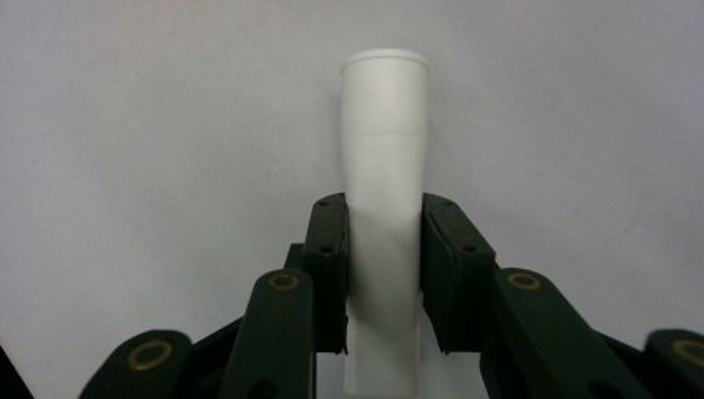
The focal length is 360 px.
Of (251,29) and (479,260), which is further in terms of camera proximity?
(251,29)

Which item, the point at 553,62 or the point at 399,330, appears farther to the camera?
the point at 553,62

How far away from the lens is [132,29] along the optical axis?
128 millimetres

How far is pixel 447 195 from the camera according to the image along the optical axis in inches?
4.53

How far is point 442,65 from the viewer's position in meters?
0.119

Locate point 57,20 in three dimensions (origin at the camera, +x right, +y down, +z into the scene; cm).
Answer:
(-10.7, -6.5, 13.0)

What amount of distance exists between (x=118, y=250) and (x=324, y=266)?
8.7 cm

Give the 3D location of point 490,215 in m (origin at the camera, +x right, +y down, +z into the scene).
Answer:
(0.044, 0.005, 0.114)

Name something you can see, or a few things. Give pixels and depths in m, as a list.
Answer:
- white marker (382, 216): 0.087 m

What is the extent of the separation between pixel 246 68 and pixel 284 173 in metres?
0.039

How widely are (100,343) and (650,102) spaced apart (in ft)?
0.634

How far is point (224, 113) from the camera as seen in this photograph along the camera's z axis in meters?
0.122

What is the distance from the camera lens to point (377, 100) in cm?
8.7

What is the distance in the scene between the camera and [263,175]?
0.119 metres

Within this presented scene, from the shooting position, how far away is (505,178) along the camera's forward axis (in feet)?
0.375

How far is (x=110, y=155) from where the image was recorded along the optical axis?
0.405ft

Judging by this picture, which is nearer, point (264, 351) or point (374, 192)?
point (264, 351)

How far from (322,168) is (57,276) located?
0.316 ft
